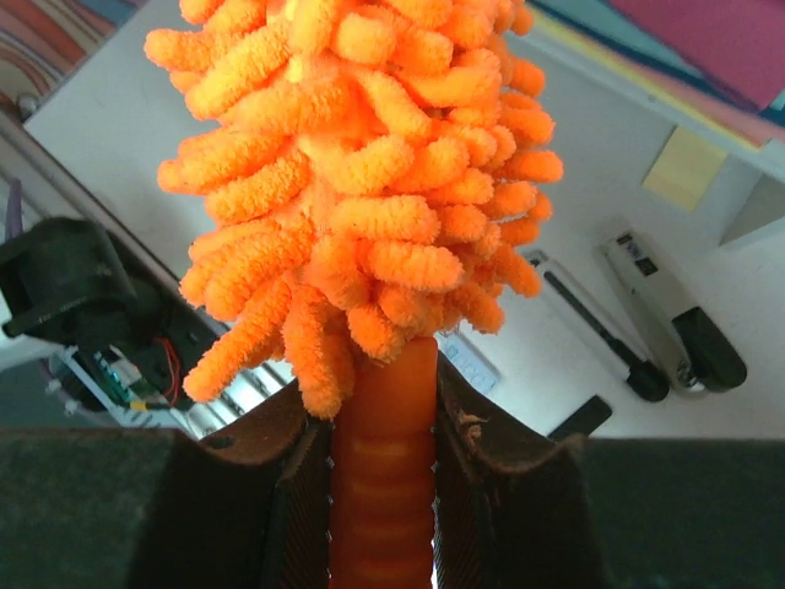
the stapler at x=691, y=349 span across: 2.1 inches
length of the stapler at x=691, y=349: 5.6 inches
